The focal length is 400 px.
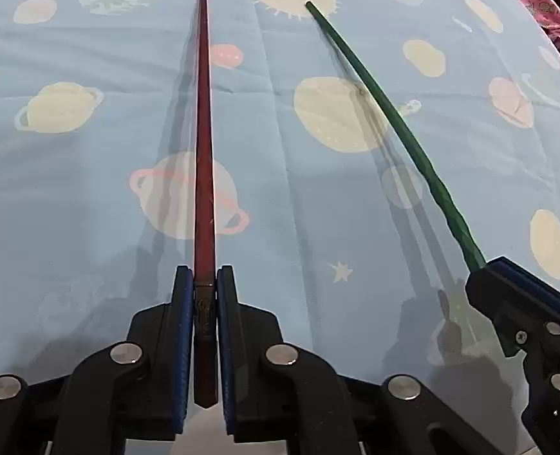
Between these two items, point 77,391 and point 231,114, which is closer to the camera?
point 77,391

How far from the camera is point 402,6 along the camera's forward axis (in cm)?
26.2

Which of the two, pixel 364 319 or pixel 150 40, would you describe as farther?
pixel 150 40

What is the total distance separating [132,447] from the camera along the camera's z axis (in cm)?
12.5

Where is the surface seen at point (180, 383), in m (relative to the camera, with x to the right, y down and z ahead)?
(-0.019, 0.032, 0.074)

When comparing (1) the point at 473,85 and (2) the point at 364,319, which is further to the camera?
(1) the point at 473,85

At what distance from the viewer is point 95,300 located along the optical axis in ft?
0.465

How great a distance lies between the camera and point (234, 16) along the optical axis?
216 mm

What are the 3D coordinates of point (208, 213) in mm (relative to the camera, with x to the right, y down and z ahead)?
(-26, -5, 145)

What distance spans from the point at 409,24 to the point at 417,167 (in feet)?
0.424

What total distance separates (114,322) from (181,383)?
0.260 ft

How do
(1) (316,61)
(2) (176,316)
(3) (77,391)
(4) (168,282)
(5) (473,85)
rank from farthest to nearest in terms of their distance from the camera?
1. (5) (473,85)
2. (1) (316,61)
3. (4) (168,282)
4. (2) (176,316)
5. (3) (77,391)

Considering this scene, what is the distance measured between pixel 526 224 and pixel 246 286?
17.7 cm

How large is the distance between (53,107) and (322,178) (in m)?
0.137

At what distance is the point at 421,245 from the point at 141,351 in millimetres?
150

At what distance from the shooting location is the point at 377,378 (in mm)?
159

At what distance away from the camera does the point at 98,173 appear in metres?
0.160

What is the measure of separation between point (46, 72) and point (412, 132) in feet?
0.675

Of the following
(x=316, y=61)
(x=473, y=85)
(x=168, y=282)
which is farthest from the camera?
(x=473, y=85)

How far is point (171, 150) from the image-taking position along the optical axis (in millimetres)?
173

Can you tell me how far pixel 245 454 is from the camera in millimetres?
136

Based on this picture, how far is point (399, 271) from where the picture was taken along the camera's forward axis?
180 mm

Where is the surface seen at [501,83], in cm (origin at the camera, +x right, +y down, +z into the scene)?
(17.8, -10.2, 25.9)
